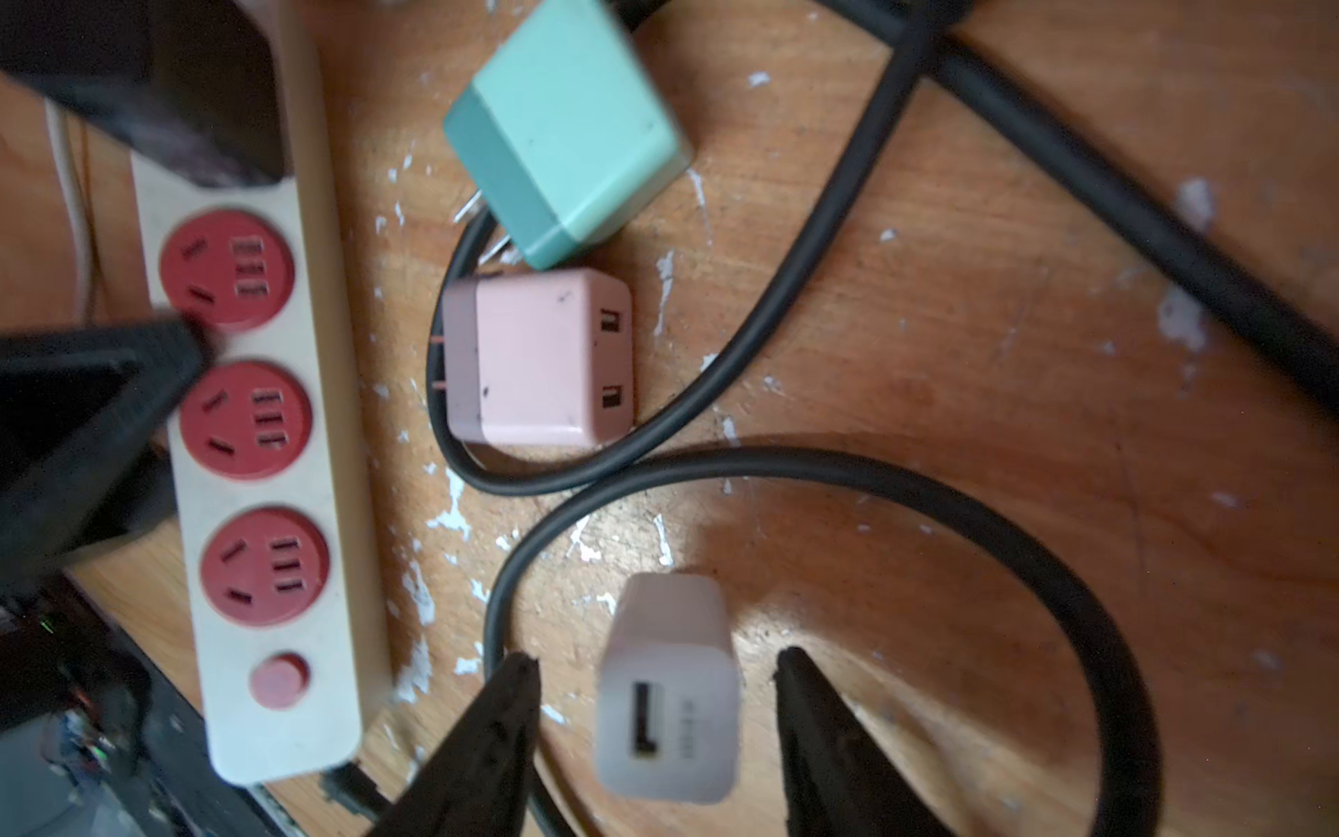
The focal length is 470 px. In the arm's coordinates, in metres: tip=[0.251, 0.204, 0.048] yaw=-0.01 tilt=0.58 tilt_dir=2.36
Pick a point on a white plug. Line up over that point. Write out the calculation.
White plug: pixel (667, 688)
Spot straight below the gripper: (658, 676)
Error right in the picture ≈ 0.006 m
Error up in the picture ≈ 0.004 m
Picture right, in the arm's axes = (cos(yaw), sin(yaw)) = (cos(-0.01), sin(-0.01)) = (1.000, -0.010)
Picture up, in the arm's axes = (-sin(yaw), cos(yaw)) = (0.010, 1.000)
Move = error right × picture right + error up × picture up = 0.006 × (1.000, -0.010) + 0.004 × (0.010, 1.000) = (0.006, 0.004) m
Goal = tip + move = (0.251, 0.204) + (0.006, 0.004) = (0.257, 0.208) m
Length of the move = √(0.006² + 0.004²) = 0.007 m
Lined up before the move (within 0.02 m)? 0.007 < 0.02, so yes
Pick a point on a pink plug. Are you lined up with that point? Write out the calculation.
Pink plug: pixel (535, 358)
Spot straight below the gripper: (658, 676)
Error right in the picture ≈ -0.037 m
Error up in the picture ≈ 0.060 m
Picture right, in the arm's axes = (cos(yaw), sin(yaw)) = (cos(-0.01), sin(-0.01)) = (1.000, -0.010)
Picture up, in the arm's axes = (-sin(yaw), cos(yaw)) = (0.010, 1.000)
Move = error right × picture right + error up × picture up = -0.037 × (1.000, -0.010) + 0.060 × (0.010, 1.000) = (-0.036, 0.060) m
Goal = tip + move = (0.251, 0.204) + (-0.036, 0.060) = (0.215, 0.264) m
Length of the move = √((-0.036)² + 0.060²) = 0.070 m
Lined up (within 0.02 m)? 0.070 ≥ 0.02, so no
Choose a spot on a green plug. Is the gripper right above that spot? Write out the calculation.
Green plug: pixel (565, 130)
Spot straight below the gripper: (658, 676)
Error right in the picture ≈ -0.025 m
Error up in the picture ≈ 0.106 m
Picture right, in the arm's axes = (cos(yaw), sin(yaw)) = (cos(-0.01), sin(-0.01)) = (1.000, -0.010)
Picture up, in the arm's axes = (-sin(yaw), cos(yaw)) = (0.010, 1.000)
Move = error right × picture right + error up × picture up = -0.025 × (1.000, -0.010) + 0.106 × (0.010, 1.000) = (-0.024, 0.106) m
Goal = tip + move = (0.251, 0.204) + (-0.024, 0.106) = (0.227, 0.310) m
Length of the move = √((-0.024)² + 0.106²) = 0.109 m
Lined up (within 0.02 m)? 0.109 ≥ 0.02, so no
